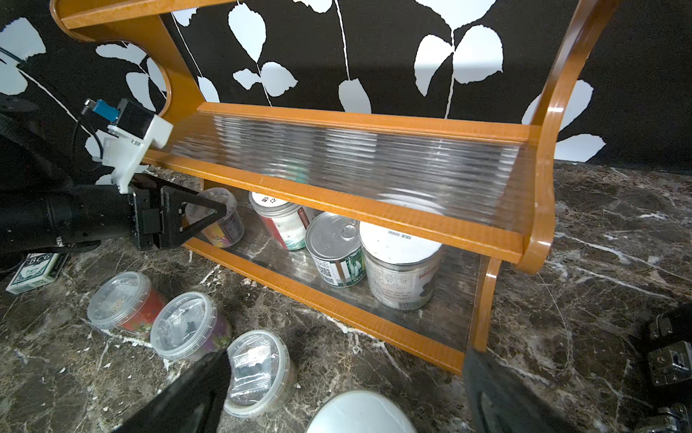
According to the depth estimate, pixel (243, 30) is 0.535 m from the camera.
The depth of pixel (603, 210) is 0.339 m.
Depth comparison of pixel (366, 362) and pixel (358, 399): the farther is pixel (366, 362).
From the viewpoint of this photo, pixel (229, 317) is 0.340 m away.
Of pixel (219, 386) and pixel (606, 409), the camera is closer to pixel (219, 386).
